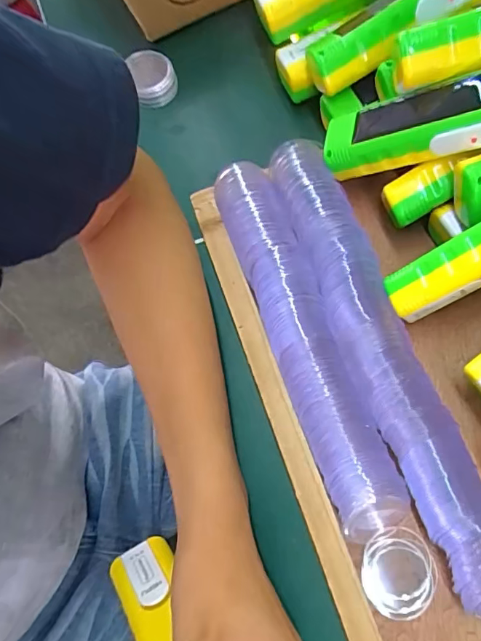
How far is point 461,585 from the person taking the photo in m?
0.242

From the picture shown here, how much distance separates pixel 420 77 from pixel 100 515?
0.441 m

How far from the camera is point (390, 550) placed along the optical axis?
272 mm

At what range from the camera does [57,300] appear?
124.2 cm

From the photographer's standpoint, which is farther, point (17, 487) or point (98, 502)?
point (98, 502)

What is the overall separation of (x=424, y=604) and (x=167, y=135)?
42.7 centimetres

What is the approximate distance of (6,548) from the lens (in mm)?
355

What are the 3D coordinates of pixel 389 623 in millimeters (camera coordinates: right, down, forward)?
(94, 194, 259)

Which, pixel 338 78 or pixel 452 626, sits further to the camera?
pixel 338 78

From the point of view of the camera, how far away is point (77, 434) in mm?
447

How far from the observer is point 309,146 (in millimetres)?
355

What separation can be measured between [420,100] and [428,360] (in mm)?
185

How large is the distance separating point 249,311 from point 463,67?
209 mm

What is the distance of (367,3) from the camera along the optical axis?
0.399 metres

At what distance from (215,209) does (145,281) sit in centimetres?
9.1

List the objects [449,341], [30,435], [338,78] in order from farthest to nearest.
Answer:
[30,435] → [338,78] → [449,341]

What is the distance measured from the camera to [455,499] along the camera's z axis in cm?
24.4

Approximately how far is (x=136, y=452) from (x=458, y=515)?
32.9cm

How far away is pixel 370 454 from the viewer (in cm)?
26.9

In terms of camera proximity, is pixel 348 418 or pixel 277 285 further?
pixel 277 285

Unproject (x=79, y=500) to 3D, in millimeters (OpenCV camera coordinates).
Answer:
(-148, 171, 433)

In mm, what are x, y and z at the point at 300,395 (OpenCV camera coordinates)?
(40, 50, 295)

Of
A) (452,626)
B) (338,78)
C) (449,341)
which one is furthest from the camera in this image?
(338,78)
